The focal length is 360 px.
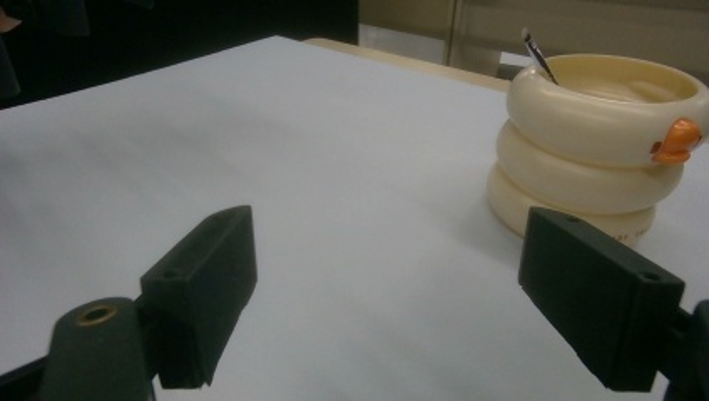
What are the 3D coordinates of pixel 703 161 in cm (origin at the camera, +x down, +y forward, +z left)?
(-3.4, 31.0, -30.0)

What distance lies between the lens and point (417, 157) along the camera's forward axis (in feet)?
1.082

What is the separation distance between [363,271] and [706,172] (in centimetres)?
30.0

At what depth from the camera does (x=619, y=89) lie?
0.778ft

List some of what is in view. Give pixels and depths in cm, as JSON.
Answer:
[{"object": "small orange beak-like knob", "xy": [676, 141], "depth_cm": 17.5}, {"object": "holder", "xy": [591, 144], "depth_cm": 18.4}]

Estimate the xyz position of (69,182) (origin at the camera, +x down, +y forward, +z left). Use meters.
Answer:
(-0.015, 0.317, 0.250)

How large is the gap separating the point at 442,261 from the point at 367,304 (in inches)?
2.30

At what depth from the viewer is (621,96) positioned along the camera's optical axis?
238mm

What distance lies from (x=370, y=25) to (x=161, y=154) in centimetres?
142.7

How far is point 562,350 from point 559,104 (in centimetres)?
12.7

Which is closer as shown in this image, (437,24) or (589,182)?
(589,182)

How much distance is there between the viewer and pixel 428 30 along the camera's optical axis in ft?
4.529

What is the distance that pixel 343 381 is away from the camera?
177mm

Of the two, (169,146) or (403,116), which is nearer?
(169,146)

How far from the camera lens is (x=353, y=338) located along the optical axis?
19.5 cm

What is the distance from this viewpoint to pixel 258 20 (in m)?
0.836

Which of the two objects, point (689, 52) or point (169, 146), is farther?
point (689, 52)

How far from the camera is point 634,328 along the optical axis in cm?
6.9
